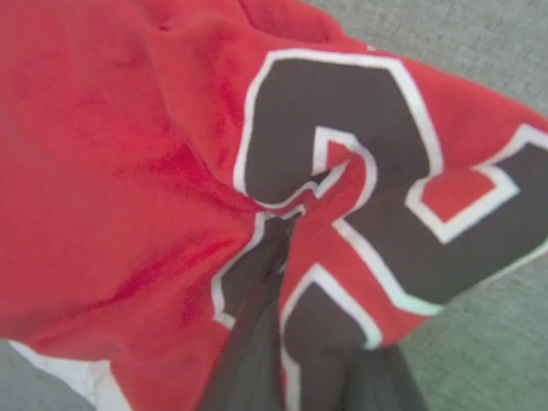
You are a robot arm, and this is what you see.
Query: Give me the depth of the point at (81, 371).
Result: 12.9 centimetres
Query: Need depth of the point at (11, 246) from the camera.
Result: 12.8 centimetres
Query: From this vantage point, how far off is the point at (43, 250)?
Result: 12.4 centimetres
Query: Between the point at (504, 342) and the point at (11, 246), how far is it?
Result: 15.7 centimetres
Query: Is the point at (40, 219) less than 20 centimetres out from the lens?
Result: yes
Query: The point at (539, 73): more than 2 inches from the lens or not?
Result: yes
